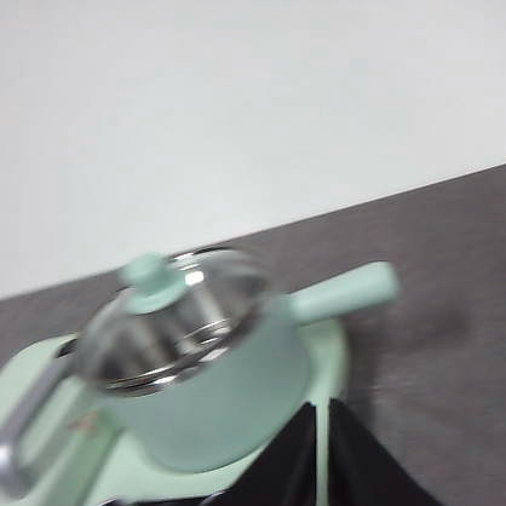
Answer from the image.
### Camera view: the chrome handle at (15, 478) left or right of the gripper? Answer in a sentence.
In this image, the chrome handle at (15, 478) sits on the gripper's left.

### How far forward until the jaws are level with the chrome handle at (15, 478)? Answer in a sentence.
The approach-axis offset between the TCP and the chrome handle at (15, 478) is 19.4 centimeters.

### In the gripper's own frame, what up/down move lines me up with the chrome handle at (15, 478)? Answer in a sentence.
The gripper's vertical error to the chrome handle at (15, 478), expressed in its own frame, is 18.1 centimeters down.

